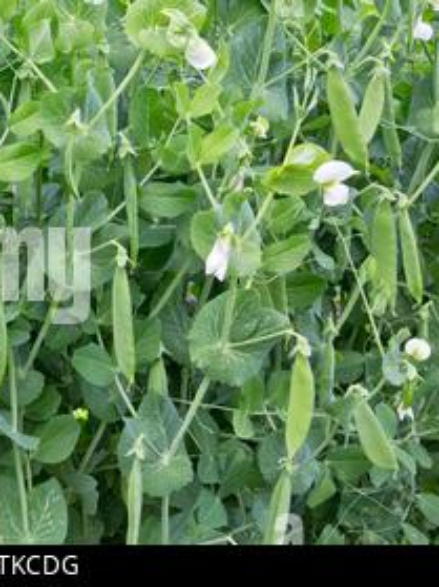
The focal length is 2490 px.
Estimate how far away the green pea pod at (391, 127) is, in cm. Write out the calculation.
Edge pixels: (384, 77), (399, 168)
Actual size ≈ 5.2 cm
Size in the image = sqrt((399 - 384)^2 + (168 - 77)^2) = 92 px
Depth = focal length * actual size / size in the image = 2490 * 5.2 / 92 = 140.7 cm
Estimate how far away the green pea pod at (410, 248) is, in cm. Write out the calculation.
Edge pixels: (405, 207), (416, 300)
Actual size ≈ 5.1 cm
Size in the image = sqrt((416 - 405)^2 + (300 - 207)^2) = 94 px
Depth = focal length * actual size / size in the image = 2490 * 5.1 / 94 = 135.1 cm
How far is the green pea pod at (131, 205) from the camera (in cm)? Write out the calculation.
Edge pixels: (129, 158), (134, 266)
Actual size ≈ 5.6 cm
Size in the image = sqrt((134 - 129)^2 + (266 - 158)^2) = 108 px
Depth = focal length * actual size / size in the image = 2490 * 5.6 / 108 = 129.1 cm
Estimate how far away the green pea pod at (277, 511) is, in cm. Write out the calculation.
Edge pixels: (285, 469), (273, 544)
Actual size ≈ 4.0 cm
Size in the image = sqrt((285 - 273)^2 + (544 - 469)^2) = 76 px
Depth = focal length * actual size / size in the image = 2490 * 4.0 / 76 = 131.1 cm
